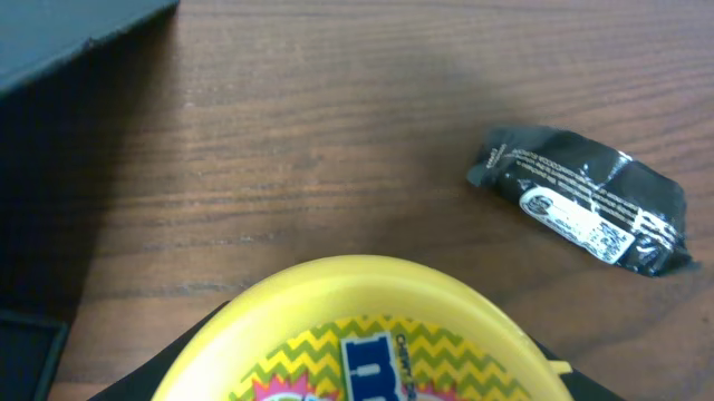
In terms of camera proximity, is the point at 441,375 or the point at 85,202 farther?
the point at 85,202

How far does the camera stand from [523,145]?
13.8 centimetres

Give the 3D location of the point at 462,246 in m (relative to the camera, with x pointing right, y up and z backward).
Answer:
(0.042, -0.019, -0.141)

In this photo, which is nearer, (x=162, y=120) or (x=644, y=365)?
(x=644, y=365)

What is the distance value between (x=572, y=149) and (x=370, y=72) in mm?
95

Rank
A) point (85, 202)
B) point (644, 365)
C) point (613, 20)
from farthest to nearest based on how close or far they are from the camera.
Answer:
point (613, 20), point (85, 202), point (644, 365)

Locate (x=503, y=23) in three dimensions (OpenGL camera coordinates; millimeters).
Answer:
(81, 94, -194)

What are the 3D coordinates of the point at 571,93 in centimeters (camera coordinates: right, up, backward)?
(10.6, 5.1, -17.5)

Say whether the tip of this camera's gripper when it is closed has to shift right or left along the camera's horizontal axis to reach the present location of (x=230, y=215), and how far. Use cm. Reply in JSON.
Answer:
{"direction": "left", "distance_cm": 4.9}

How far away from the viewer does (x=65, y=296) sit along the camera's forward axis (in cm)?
13.0

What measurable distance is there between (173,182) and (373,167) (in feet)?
0.274

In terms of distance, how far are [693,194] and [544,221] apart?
73 mm

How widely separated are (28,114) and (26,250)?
67mm

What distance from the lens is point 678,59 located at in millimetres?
185

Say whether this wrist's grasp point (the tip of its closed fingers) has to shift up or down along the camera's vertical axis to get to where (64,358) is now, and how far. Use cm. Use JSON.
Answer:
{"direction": "down", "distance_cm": 1.9}

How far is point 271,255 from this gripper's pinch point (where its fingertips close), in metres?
0.055

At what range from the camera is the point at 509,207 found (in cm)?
14.8

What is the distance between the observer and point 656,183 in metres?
0.126

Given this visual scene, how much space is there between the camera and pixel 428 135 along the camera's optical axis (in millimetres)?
162

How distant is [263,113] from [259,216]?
2.02 inches

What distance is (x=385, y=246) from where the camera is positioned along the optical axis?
5.52 inches

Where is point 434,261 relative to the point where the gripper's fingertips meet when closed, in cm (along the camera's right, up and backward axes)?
(3.1, 1.1, -4.3)

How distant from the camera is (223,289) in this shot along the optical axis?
132 mm

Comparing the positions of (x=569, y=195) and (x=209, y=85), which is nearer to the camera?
(x=569, y=195)

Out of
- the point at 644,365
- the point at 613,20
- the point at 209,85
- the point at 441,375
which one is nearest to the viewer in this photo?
the point at 441,375

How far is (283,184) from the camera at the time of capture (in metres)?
0.151

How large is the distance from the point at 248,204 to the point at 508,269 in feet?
0.344
